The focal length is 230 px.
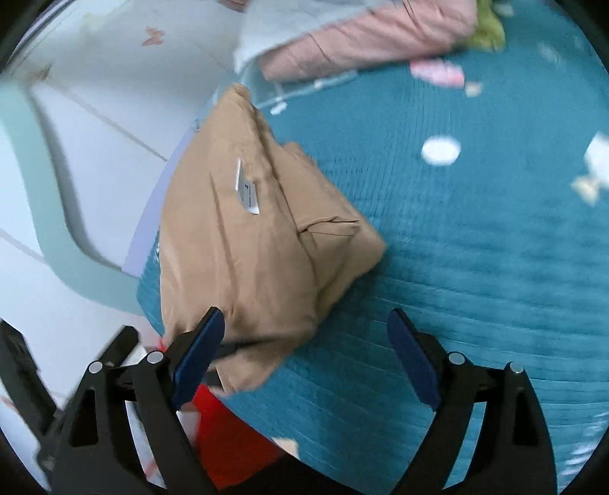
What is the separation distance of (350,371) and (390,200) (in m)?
0.12

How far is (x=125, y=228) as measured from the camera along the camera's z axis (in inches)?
21.98

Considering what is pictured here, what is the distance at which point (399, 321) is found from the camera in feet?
0.30

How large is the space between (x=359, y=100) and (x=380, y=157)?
0.326 ft

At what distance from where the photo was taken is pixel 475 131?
0.423ft

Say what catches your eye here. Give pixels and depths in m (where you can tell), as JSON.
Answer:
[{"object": "bed", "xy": [476, 267], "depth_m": 0.110}, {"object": "garment", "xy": [244, 236]}]

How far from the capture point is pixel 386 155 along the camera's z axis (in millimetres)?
176

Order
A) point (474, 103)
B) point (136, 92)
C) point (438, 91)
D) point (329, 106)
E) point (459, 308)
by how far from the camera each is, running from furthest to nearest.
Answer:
point (136, 92)
point (329, 106)
point (438, 91)
point (474, 103)
point (459, 308)

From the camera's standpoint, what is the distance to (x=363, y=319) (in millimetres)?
148

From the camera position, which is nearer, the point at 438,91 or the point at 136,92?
the point at 438,91

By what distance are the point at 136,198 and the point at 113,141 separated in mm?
205

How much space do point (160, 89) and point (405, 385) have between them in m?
0.96

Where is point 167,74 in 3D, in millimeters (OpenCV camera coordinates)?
(-486, -629, 562)

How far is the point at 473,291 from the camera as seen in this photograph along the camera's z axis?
10.8 cm

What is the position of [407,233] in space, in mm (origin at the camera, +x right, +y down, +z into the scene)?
(67, -11, 145)

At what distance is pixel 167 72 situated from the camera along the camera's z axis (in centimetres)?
56.0

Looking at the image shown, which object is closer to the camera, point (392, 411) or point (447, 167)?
point (392, 411)

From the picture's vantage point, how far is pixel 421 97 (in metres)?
0.17
